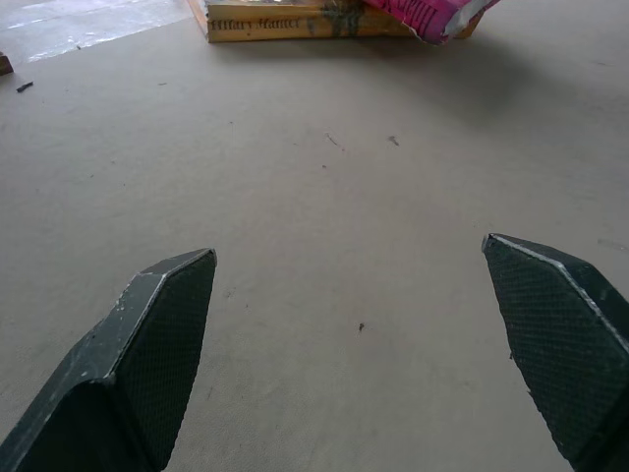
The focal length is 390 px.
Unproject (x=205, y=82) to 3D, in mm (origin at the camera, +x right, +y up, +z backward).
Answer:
(-65, 92, -229)

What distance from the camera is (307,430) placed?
121 millimetres

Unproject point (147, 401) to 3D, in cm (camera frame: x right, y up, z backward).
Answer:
(-2.8, -2.8, -6.5)

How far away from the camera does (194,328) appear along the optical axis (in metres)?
0.086

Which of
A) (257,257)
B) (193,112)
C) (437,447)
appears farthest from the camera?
(193,112)

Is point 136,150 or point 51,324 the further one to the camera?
point 136,150

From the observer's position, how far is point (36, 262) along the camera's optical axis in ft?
0.451

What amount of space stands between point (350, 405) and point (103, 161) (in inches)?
5.84

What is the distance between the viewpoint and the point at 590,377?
65 millimetres

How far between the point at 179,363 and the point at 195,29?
0.259 m

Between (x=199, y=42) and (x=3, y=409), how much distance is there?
230 millimetres

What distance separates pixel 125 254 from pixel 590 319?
145 mm

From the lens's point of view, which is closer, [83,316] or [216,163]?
[83,316]

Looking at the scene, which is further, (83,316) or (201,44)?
(201,44)

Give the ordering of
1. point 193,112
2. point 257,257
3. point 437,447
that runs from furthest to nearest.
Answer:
1. point 193,112
2. point 257,257
3. point 437,447

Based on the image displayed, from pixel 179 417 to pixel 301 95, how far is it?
0.675 feet

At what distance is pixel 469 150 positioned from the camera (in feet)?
0.776

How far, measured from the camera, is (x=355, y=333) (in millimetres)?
145

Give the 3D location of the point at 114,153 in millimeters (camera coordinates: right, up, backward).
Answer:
(-93, 39, -180)

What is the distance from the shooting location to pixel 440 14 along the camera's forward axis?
23.6cm

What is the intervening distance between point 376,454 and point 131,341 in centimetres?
9.1

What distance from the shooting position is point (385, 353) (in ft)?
0.466

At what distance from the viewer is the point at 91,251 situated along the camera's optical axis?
145 mm
